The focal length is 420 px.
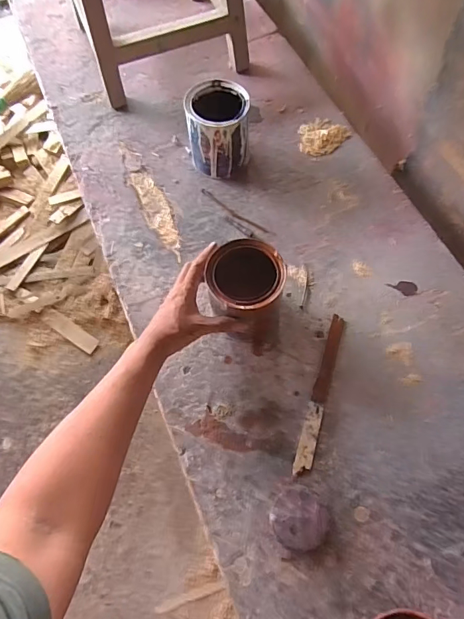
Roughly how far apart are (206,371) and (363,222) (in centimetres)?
39.5

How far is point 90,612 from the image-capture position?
112.3 cm

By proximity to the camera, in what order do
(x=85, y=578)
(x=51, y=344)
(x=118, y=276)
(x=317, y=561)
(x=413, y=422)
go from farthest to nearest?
(x=51, y=344) → (x=85, y=578) → (x=118, y=276) → (x=413, y=422) → (x=317, y=561)

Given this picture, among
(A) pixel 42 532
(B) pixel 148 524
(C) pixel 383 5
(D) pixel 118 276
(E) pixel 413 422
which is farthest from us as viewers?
(B) pixel 148 524

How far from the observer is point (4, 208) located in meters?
1.719

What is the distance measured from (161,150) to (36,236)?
41.28 inches

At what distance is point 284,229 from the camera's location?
2.486ft

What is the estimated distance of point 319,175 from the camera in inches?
31.48

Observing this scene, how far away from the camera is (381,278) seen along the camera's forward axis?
2.331 feet

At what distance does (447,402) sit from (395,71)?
2.178 ft

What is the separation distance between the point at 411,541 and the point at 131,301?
0.535 metres

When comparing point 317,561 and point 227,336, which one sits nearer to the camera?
point 317,561

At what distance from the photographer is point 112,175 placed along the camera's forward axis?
2.686ft

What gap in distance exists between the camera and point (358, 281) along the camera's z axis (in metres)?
0.710

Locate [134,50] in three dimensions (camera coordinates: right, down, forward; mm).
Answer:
(-189, -502, 810)

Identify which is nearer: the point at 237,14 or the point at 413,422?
the point at 413,422

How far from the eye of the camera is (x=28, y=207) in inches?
67.80

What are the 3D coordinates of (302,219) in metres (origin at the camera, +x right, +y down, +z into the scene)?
(0.129, -0.164, 0.765)

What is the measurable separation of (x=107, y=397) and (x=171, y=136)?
0.603 meters

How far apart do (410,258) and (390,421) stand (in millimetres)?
288

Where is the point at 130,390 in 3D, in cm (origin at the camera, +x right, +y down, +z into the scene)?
(-11.5, 9.1, 47.3)

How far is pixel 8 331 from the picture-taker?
1.478 meters
